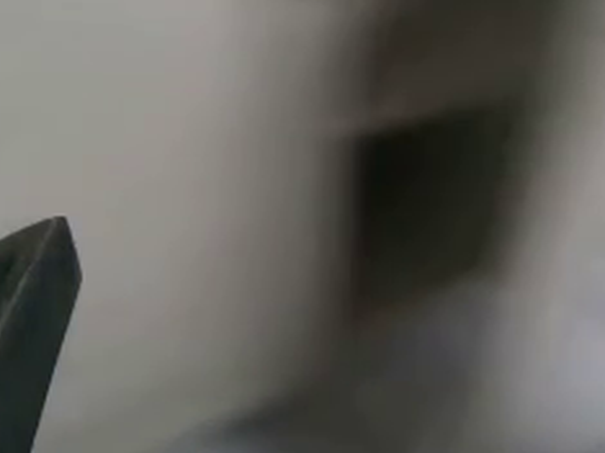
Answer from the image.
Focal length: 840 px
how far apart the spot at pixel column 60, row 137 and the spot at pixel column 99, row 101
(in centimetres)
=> 3.0 centimetres.
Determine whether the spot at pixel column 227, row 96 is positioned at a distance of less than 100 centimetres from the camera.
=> Yep.
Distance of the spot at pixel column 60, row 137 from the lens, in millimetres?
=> 485 millimetres.
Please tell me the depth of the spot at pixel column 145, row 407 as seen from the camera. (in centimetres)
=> 73.0 centimetres.
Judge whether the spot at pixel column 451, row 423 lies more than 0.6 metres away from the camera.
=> Yep.
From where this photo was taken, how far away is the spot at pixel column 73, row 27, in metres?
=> 0.443 metres.
